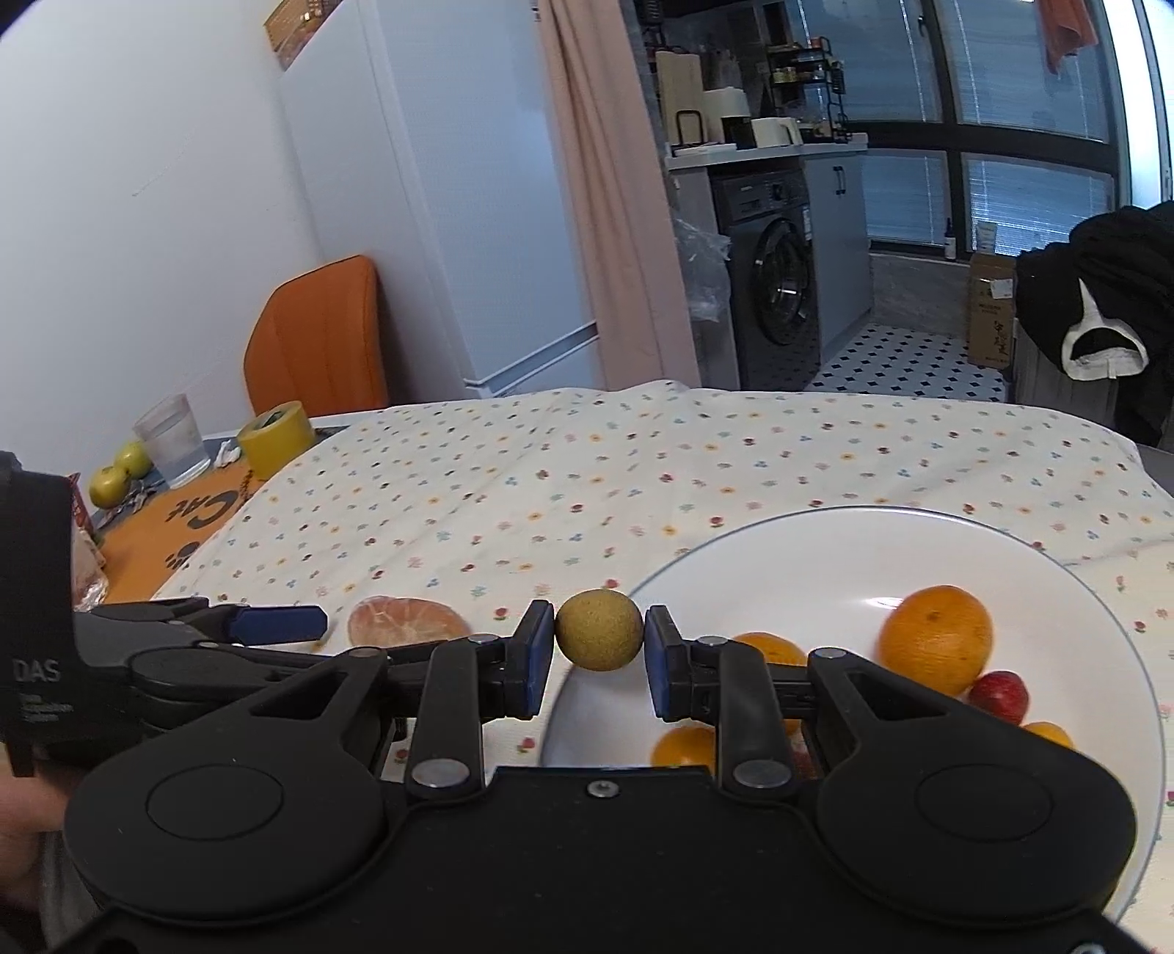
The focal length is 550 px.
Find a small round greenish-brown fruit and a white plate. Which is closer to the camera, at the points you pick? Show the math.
Small round greenish-brown fruit: pixel (599, 630), depth ~ 13.5 cm
White plate: pixel (844, 558), depth ~ 20.4 cm
Depths: 13.5 < 20.4
Closer: small round greenish-brown fruit
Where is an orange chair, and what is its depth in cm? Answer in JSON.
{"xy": [316, 346], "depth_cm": 105.6}
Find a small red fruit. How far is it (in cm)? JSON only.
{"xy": [1000, 696], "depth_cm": 13.6}
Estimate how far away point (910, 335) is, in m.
2.208
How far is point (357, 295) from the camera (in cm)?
95.5
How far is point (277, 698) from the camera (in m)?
0.070
